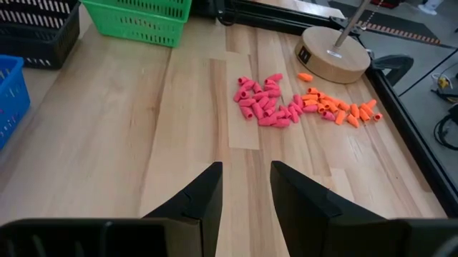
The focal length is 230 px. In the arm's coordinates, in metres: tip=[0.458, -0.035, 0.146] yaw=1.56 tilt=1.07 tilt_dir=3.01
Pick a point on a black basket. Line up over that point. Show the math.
Black basket: at (39, 21)
Spot straight below the gripper: (206, 246)
Gap right in the image ≈ -0.271 m
Gap up in the image ≈ 0.286 m
Image right, in the arm's axes = (cos(yaw), sin(yaw)) = (cos(1.56), sin(1.56)) = (0.011, 1.000)
Image up, in the arm's axes = (-sin(yaw), cos(yaw)) = (-1.000, 0.011)
Move = gap right · image right + gap up · image up = -0.271 · (0.011, 1.000) + 0.286 · (-1.000, 0.011) = (-0.289, -0.268) m
New position = tip + move = (0.458, -0.035) + (-0.289, -0.268) = (0.169, -0.303) m
Length of the move = √((-0.289)² + (-0.268)²) = 0.394 m
Already lined up (within 0.02 m)? 0.394 ≥ 0.02, so no
